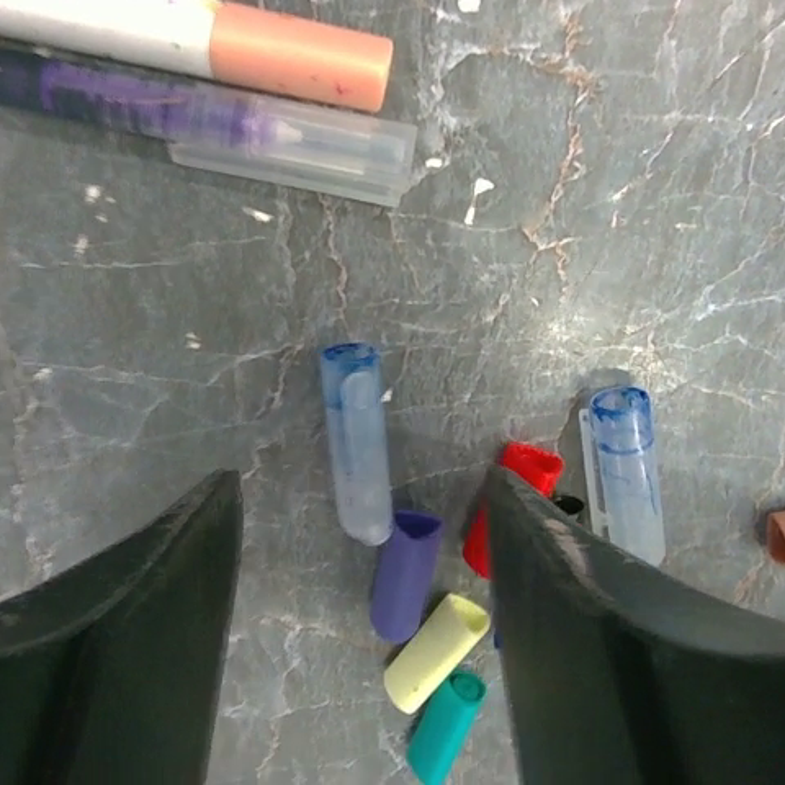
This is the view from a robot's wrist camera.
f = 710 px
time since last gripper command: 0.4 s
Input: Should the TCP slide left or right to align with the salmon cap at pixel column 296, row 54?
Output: Left
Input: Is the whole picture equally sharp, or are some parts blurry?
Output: The surface and the items on it are fairly clear, but the dark gripper fingers in the foreground are blurry.
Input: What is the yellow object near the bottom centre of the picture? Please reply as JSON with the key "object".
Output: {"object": "pen cap"}
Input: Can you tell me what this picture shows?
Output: It shows loose, colourful pen caps and a couple of markers or pens on a grey, marble-like surface, with two dark gripper fingers reaching in from the bottom.
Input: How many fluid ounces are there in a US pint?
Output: There are 16 US fluid ounces in a US pint.
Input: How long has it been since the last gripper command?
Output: 0.4 seconds
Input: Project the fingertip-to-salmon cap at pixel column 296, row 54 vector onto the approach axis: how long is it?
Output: 4.0 cm
